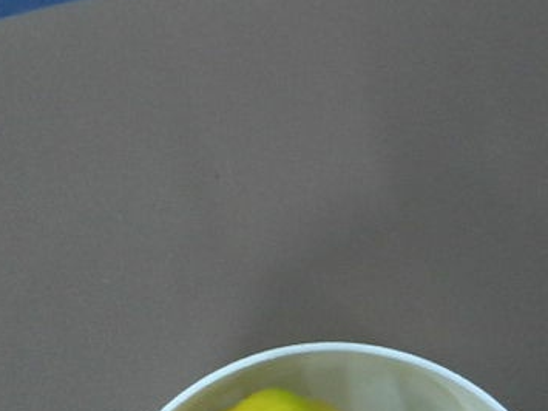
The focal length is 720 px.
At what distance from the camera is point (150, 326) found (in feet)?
0.714

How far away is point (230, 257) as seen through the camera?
215 millimetres

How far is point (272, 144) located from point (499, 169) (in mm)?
67

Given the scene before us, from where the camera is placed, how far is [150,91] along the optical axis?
0.709 feet

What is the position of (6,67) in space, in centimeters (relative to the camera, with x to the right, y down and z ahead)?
(-8.0, -4.2, 22.0)

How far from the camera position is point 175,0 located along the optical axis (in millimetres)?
215

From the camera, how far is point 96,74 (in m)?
0.217

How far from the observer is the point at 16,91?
22.0 centimetres

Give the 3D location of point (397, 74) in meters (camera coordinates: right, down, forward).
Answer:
(0.037, -0.039, 0.209)

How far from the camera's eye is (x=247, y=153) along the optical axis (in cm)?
21.4

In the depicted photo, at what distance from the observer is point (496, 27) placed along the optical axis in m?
0.206

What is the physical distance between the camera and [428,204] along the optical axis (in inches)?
8.24

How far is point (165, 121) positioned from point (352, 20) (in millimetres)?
63

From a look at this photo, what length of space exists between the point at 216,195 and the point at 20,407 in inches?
3.37

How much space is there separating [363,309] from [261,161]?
5.3 cm

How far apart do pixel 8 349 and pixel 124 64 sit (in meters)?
0.092

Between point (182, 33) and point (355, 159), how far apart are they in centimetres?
6.4

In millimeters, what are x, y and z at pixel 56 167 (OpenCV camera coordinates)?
(-65, -11, 219)
